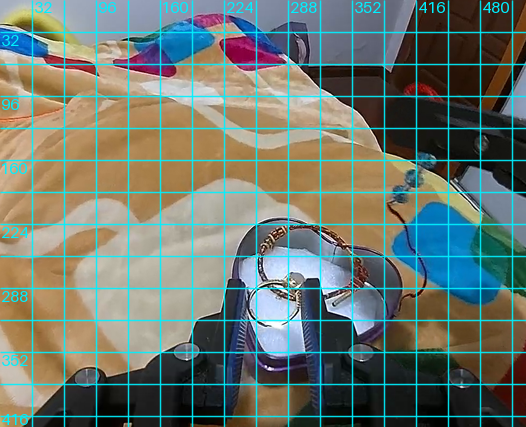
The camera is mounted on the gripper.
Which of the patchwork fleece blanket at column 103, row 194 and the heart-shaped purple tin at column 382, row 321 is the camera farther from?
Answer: the patchwork fleece blanket
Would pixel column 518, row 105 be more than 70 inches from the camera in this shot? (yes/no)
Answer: no
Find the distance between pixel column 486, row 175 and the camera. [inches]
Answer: 40.6 inches
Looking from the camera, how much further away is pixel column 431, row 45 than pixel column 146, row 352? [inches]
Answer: 56.2 inches
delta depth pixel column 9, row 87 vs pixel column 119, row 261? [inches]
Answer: 5.4 inches
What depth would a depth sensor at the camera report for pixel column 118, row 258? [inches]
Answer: 8.0 inches
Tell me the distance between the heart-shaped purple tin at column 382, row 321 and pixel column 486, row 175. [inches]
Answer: 46.6 inches
